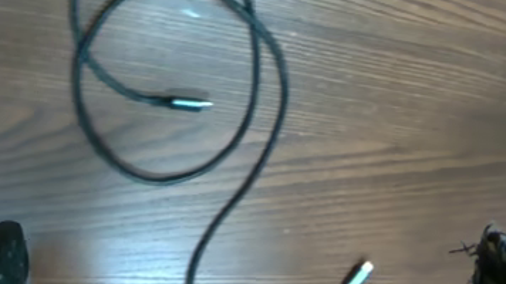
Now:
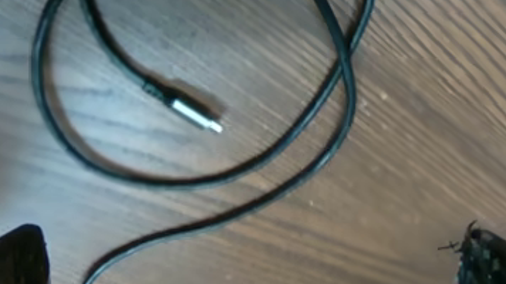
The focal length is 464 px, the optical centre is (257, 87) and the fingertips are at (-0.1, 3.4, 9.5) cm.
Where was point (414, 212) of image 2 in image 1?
[369, 103]
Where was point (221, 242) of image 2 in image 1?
[261, 201]
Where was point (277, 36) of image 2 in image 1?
[209, 30]
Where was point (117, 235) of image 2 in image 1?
[190, 236]
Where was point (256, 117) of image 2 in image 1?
[228, 88]
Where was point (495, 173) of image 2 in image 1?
[394, 48]
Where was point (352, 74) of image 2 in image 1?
[265, 30]
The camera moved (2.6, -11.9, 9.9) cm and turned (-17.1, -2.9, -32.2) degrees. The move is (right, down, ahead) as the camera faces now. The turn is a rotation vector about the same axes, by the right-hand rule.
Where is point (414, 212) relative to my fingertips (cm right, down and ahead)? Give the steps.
Same point in image 1: (369, 103)
Lens distortion: small
Corrected for the turn = (369, 103) rotated by (17.1, 2.9, 32.2) degrees = (407, 35)
Disparity in y = 35 − 212 = -177 px
Pixels from centre = 35 − 87 = -52 px
Depth = (focal length × move down − pixels from centre × move ahead) / disparity = (464 × (-11.9) − (-52) × 9.9) / (-177) = (-5521.6 − (-514.8)) / (-177) = -5006.8 / (-177) = 28.3 cm
Right of the camera = (x − centre x) × depth / focal length = (414 − 257) × 28.3 / 464 = 9.6 cm
Down from the camera = (y − centre y) × depth / focal length = (212 − 87) × 28.3 / 464 = 7.6 cm
Offset = (right, down, depth) − fingertips = (9.6, 7.6, 28.3) − (-0.1, 3.4, 9.5) = (9.7, 4.2, 18.8) cm
Would closing now pinch that exact spot? no
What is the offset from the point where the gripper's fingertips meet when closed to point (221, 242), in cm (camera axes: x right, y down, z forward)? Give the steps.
Same point in image 1: (261, 201)
Lens distortion: small
Corrected for the turn = (261, 201) rotated by (17.1, 2.9, 32.2) degrees = (261, 59)
Disparity in y = 59 − 242 = -183 px
Pixels from centre = 59 − 87 = -28 px
Depth = (focal length × move down − pixels from centre × move ahead) / disparity = (464 × (-11.9) − (-28) × 9.9) / (-183) = (-5521.6 − (-277.2)) / (-183) = -5244.4 / (-183) = 28.7 cm
Right of the camera = (x − centre x) × depth / focal length = (221 − 257) × 28.7 / 464 = -2.2 cm
Down from the camera = (y − centre y) × depth / focal length = (242 − 87) × 28.7 / 464 = 9.6 cm
Offset = (right, down, depth) − fingertips = (-2.2, 9.6, 28.7) − (-0.1, 3.4, 9.5) = (-2.1, 6.2, 19.2) cm
Would closing now pinch that exact spot? no
